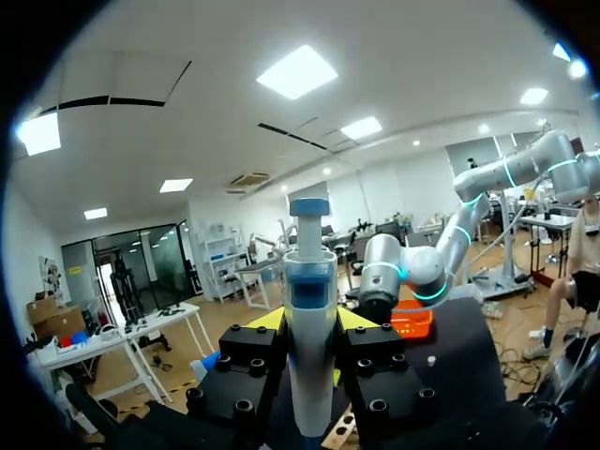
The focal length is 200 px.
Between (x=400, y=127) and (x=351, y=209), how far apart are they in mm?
2930

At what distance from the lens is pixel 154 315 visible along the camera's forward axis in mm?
1400

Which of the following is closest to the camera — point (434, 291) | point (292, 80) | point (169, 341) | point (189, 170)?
point (434, 291)

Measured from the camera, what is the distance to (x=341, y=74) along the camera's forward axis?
1538 millimetres

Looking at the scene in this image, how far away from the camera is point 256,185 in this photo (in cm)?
493.6

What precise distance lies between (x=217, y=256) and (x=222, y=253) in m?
0.31

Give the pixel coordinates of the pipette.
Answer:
[309, 308]

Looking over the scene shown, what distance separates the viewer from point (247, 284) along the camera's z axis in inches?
176.01

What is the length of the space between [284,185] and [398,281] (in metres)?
5.21

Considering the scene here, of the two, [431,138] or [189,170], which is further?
[431,138]

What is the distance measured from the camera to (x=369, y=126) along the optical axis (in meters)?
2.77

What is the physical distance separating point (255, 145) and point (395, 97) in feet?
7.19

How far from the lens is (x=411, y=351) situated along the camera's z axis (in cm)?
49.4

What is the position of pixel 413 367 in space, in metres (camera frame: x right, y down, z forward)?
(0.299, 0.382, 0.416)

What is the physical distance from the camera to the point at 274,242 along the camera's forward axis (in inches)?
122.42

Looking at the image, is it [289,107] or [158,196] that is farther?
[158,196]

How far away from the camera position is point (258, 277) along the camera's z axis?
3.26m

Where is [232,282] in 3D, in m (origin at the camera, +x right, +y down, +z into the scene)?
(-1.809, 1.145, 4.386)
